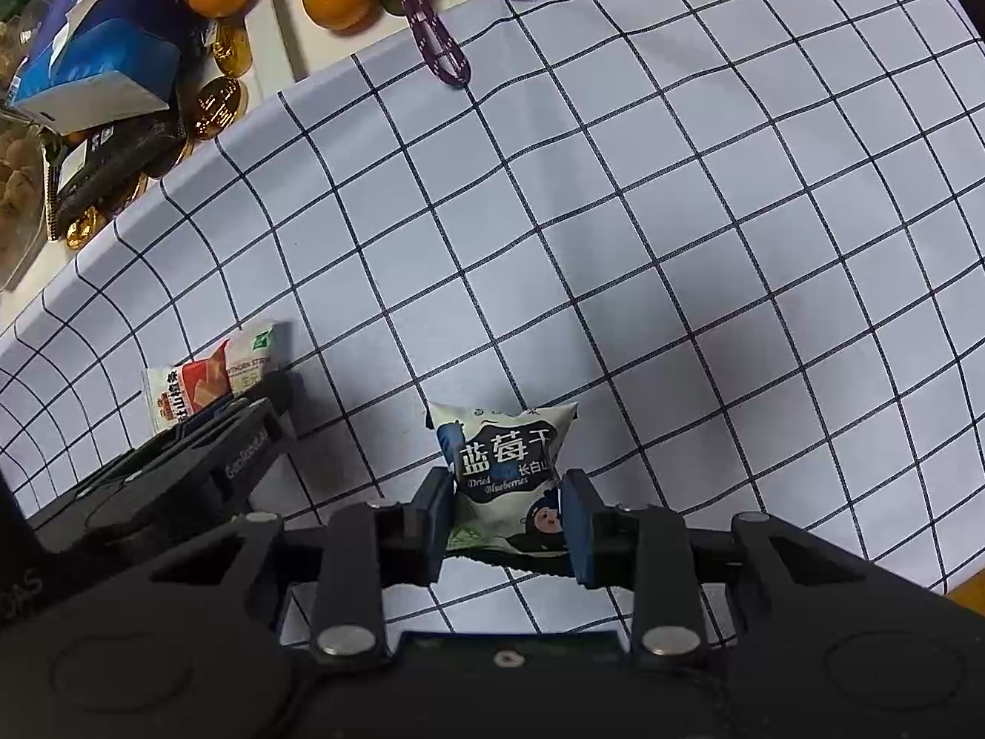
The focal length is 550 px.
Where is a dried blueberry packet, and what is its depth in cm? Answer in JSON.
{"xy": [500, 457], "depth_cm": 13.9}
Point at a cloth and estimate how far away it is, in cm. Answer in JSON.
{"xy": [731, 196], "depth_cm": 22.3}
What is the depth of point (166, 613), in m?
0.05
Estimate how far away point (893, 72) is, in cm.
20.5
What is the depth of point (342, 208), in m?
0.26
